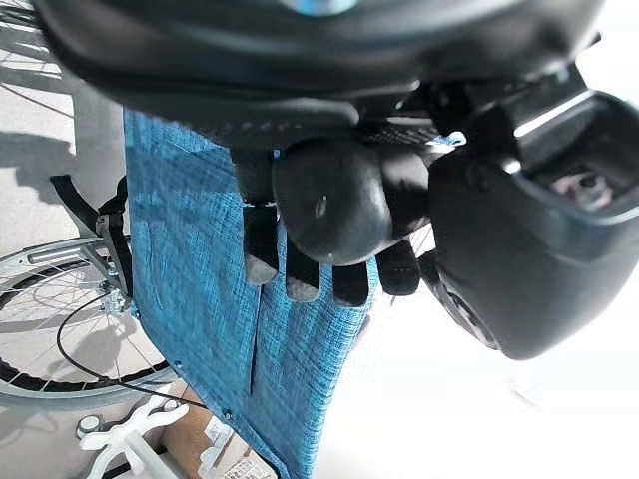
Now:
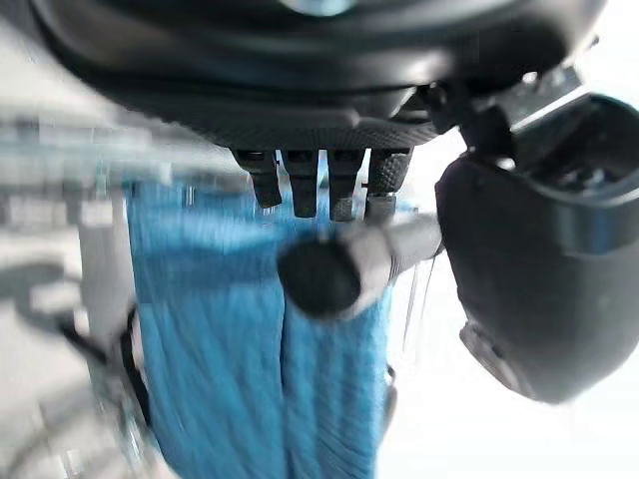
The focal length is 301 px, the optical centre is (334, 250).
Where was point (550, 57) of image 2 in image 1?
on the gripper
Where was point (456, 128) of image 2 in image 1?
on the gripper
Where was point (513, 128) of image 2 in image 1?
on the gripper
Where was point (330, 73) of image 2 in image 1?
on the gripper
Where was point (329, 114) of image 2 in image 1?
on the gripper
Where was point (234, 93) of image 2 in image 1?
on the gripper
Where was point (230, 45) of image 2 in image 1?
on the gripper
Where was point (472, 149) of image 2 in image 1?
on the gripper
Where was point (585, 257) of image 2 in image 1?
on the gripper
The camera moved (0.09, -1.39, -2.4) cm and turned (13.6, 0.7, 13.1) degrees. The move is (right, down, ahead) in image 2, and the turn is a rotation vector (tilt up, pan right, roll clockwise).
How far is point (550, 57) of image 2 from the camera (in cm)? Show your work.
In image 1: it moves with the camera, so can't triangulate
Estimated depth ≈ 4.8 cm
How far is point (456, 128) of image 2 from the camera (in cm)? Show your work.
In image 1: it moves with the camera, so can't triangulate
Estimated depth ≈ 6.1 cm
